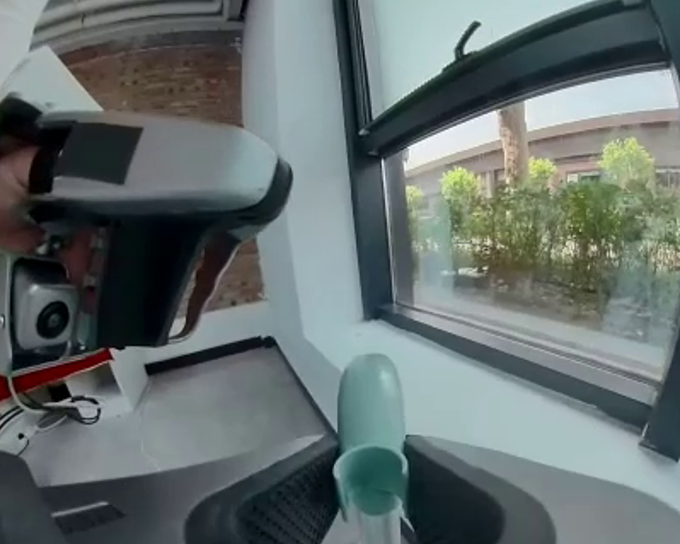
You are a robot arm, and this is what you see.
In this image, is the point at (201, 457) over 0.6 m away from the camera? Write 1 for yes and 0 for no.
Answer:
1
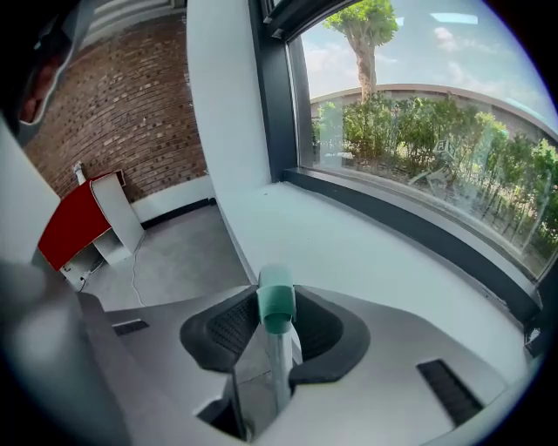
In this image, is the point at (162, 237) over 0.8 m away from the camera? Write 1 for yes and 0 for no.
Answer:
1
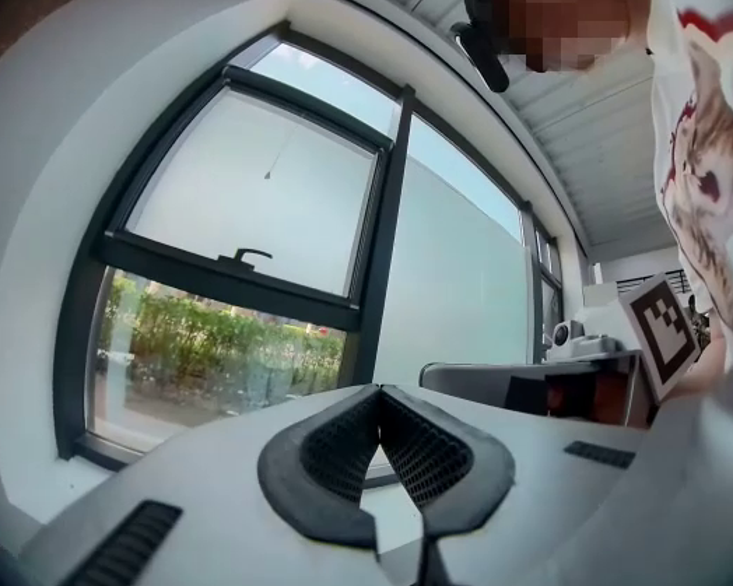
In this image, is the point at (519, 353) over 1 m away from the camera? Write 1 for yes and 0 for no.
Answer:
1
